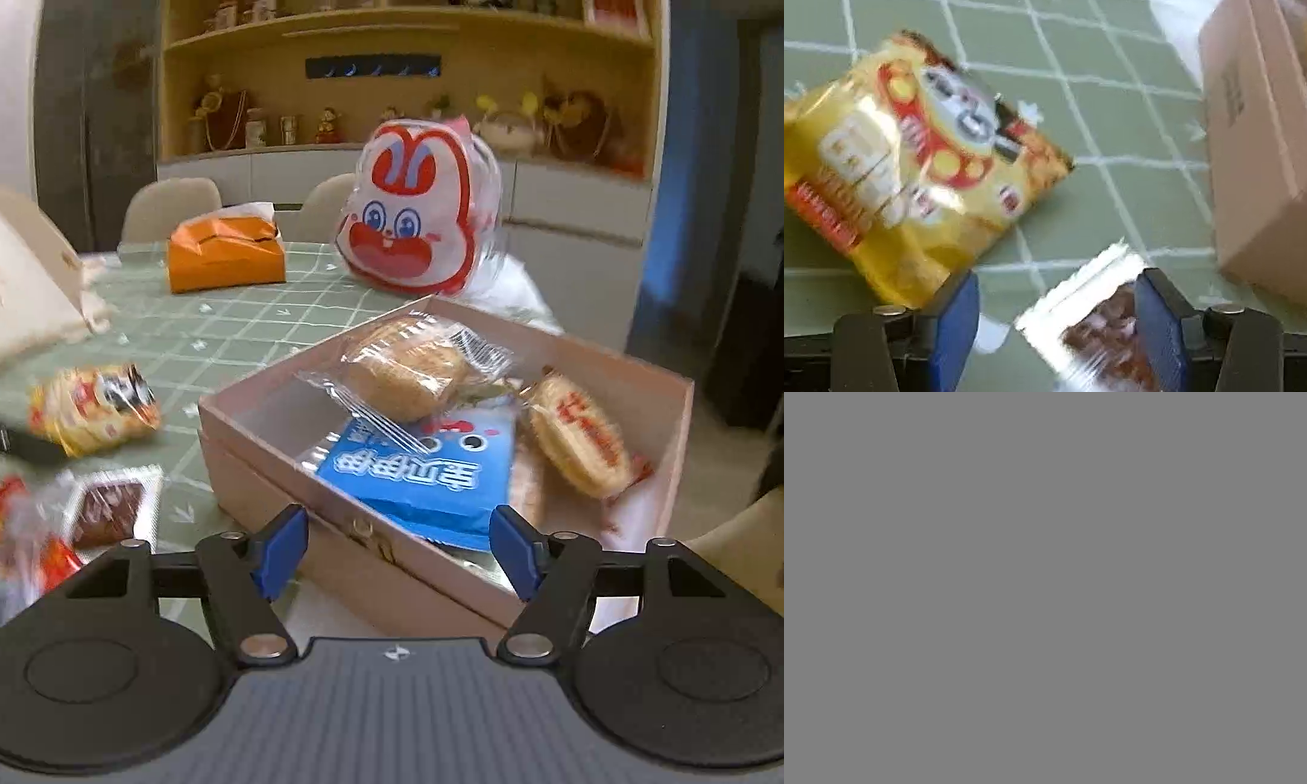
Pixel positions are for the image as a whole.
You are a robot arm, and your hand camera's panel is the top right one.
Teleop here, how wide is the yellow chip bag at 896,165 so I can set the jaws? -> 6.9 centimeters.
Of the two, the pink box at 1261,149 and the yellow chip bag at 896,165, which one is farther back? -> The pink box.
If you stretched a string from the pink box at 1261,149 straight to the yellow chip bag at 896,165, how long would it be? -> 15.6 centimeters.
